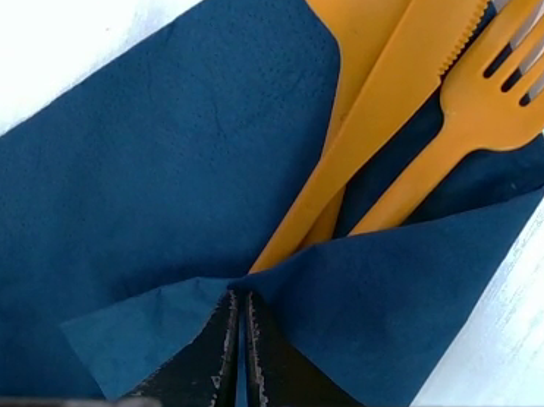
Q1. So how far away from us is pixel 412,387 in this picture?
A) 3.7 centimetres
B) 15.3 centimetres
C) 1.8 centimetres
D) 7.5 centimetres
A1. B)

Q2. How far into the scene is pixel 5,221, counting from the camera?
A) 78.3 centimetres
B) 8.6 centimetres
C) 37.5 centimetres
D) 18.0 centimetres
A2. D)

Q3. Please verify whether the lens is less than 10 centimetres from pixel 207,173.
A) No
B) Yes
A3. A)

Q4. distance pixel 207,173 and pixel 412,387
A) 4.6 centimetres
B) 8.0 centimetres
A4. B)

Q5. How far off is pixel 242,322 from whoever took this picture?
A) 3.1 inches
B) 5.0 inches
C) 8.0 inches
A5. B)

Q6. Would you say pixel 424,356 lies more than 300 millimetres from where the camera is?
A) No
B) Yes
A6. A)

